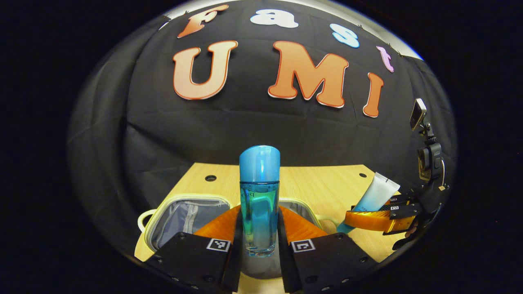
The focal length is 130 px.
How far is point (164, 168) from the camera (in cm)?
65.0
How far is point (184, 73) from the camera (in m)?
0.433
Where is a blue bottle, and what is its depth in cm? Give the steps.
Position in the image: (260, 156)
Edges: (240, 201), (278, 201)
Size in the image = 278 - 240 = 38 px
Physical size ≈ 3.5 cm
Depth = focal length * physical size / size in the image = 130 * 3.5 / 38 = 12.0 cm
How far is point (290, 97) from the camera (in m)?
0.528
